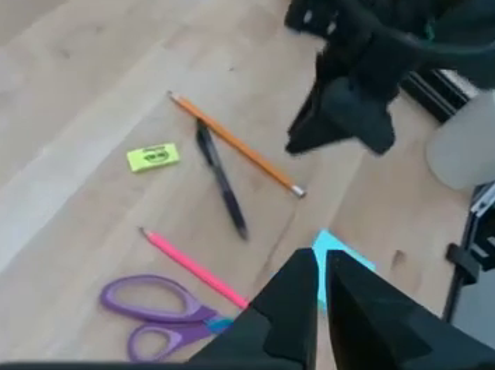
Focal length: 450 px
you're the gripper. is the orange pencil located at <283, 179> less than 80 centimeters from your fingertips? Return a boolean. True
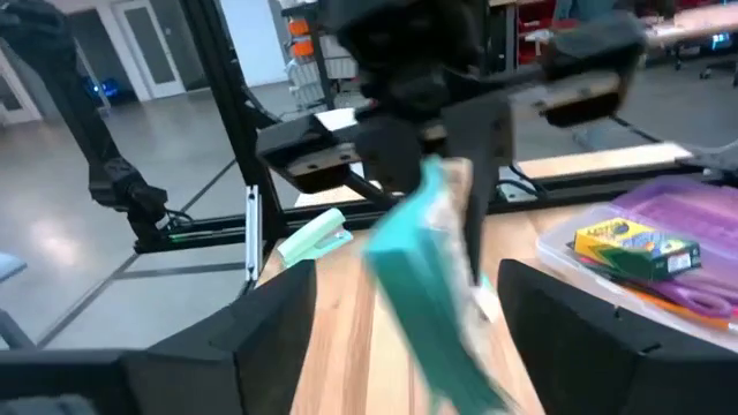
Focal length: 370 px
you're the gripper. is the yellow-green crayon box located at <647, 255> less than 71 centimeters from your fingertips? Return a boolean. True
